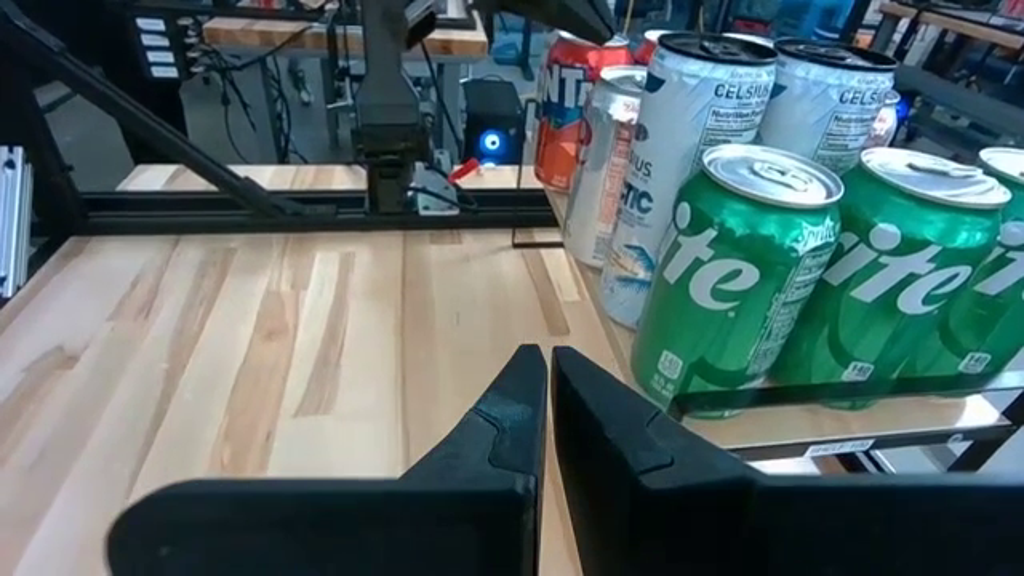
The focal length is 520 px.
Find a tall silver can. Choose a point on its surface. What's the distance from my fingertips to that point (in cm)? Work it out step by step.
Where the fingertips would meet: at (558, 370), depth: about 10.9 cm
Tall silver can: at (613, 104), depth: about 29.5 cm
Ahead = object depth - fingertip depth = 29.5 - 10.9 = 18.6 cm
Right of the fingertips: about 5.0 cm
Down from the fingertips: about -12.0 cm
Straight-line distance = sqrt(ahead^2 + right^2 + down^2) = sqrt(18.6^2 + 5.0^2 + (-12.0)^2) = 22.7 cm
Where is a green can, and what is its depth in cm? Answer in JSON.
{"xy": [748, 245], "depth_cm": 19.3}
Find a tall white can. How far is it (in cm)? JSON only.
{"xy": [709, 71], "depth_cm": 21.7}
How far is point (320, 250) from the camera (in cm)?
60.3
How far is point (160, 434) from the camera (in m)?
0.392
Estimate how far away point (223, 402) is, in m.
0.421
